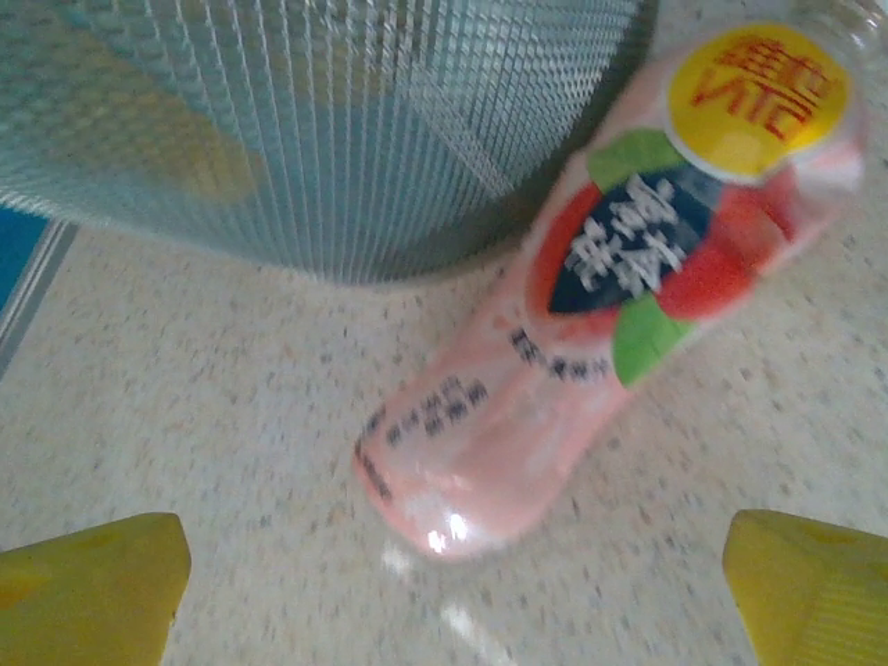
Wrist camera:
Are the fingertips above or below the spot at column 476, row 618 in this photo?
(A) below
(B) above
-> (B) above
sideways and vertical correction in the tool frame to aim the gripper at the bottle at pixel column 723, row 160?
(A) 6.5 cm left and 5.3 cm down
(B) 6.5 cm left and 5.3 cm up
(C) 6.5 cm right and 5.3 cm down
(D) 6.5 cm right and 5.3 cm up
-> (D) 6.5 cm right and 5.3 cm up
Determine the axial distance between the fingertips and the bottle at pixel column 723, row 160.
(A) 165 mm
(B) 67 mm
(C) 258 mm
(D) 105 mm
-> (B) 67 mm
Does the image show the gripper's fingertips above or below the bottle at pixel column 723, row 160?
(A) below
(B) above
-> (A) below
